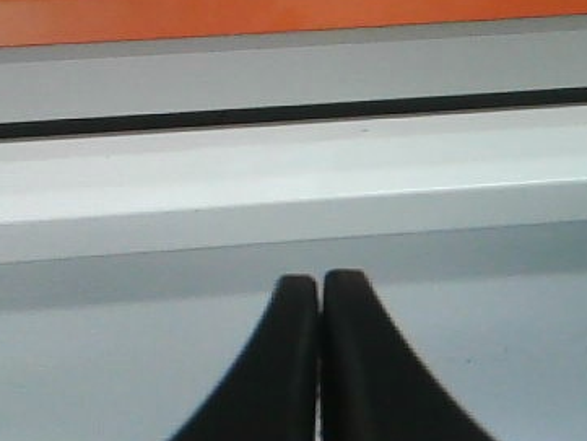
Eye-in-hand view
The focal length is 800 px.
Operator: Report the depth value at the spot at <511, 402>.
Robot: 39.0 cm
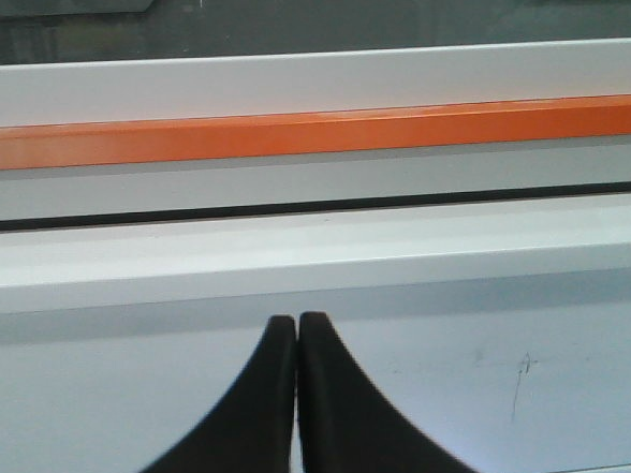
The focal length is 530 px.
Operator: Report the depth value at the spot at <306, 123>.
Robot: 32.2 cm
